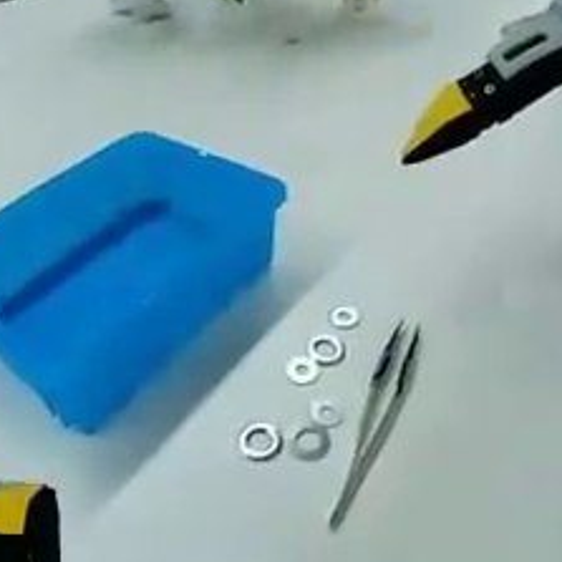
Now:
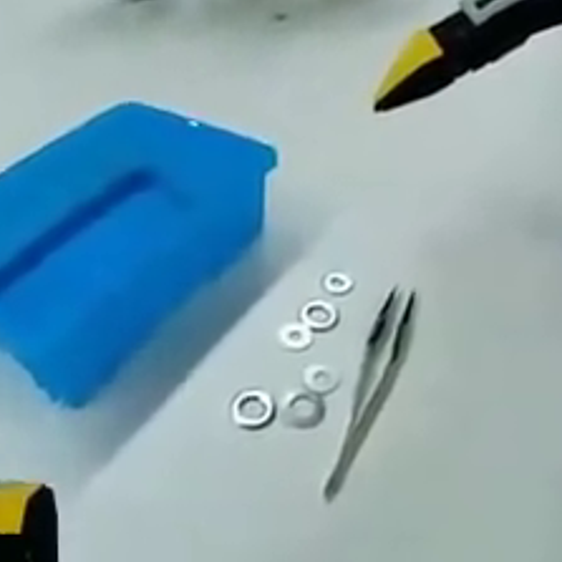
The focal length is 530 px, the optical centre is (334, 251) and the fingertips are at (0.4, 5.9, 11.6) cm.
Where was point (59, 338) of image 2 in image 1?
[72, 366]
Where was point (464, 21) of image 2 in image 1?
[493, 75]
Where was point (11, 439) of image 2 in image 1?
[23, 463]
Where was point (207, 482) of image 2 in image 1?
[215, 510]
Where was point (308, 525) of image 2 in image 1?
[314, 552]
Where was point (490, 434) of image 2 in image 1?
[492, 468]
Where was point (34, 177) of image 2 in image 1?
[47, 205]
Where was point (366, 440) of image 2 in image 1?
[370, 473]
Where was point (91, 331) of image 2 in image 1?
[105, 359]
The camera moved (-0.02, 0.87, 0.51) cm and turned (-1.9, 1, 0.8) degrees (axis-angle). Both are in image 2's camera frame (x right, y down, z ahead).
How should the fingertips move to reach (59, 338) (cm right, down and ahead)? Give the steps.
In image 1: (72, 366)
Lens distortion: too large to triangulate
Depth by eye ≈ 17.8 cm
Right of the camera ≈ -10.3 cm
Down from the camera ≈ 3.3 cm
From the fingertips = (right, down, depth) - fingertips = (-10.3, 3.3, 17.8) - (0.4, 5.9, 11.6) = (-10.7, -2.6, 6.2) cm
Is that point where the fingertips would close? no
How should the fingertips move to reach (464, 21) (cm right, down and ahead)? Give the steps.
In image 1: (493, 75)
Lens distortion: too large to triangulate
Depth by eye ≈ 25.6 cm
Right of the camera ≈ 6.9 cm
Down from the camera ≈ -12.2 cm
From the fingertips = (right, down, depth) - fingertips = (6.9, -12.2, 25.6) - (0.4, 5.9, 11.6) = (6.5, -18.1, 14.0) cm
Is that point where the fingertips would close? no
